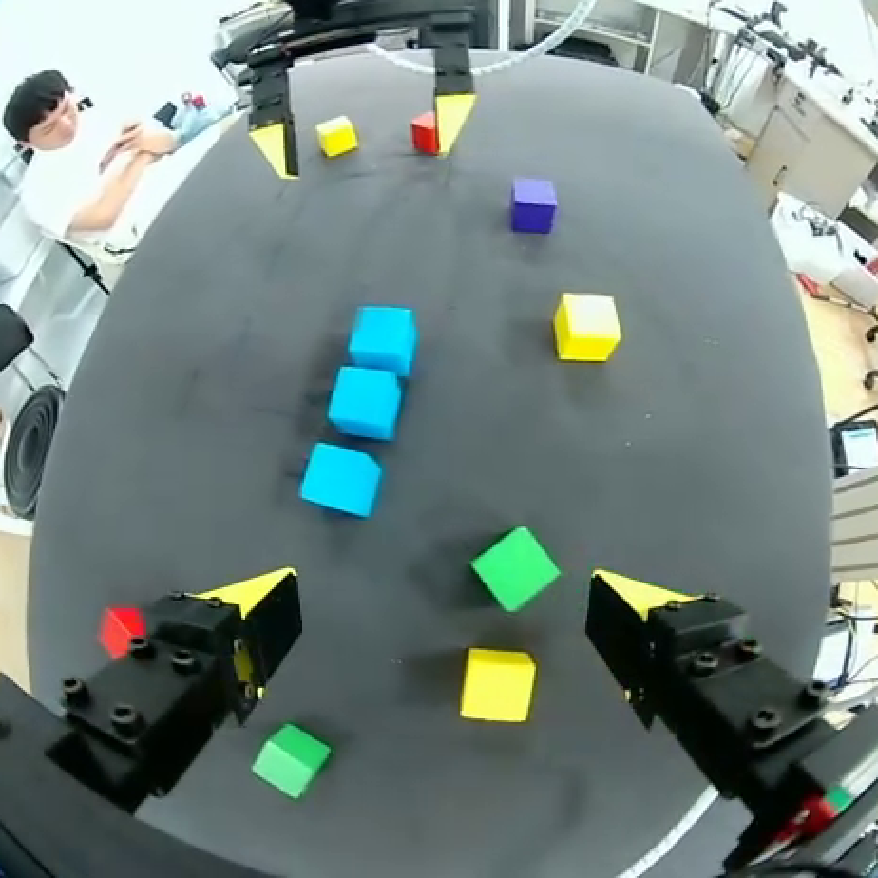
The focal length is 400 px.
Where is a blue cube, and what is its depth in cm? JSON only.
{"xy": [341, 479], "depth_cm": 19.4}
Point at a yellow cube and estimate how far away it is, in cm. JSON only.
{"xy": [496, 688], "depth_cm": 15.7}
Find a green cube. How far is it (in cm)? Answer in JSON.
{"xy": [514, 569], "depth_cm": 17.5}
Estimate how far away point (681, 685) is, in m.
0.053
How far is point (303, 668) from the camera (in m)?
0.191
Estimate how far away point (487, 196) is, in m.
0.288
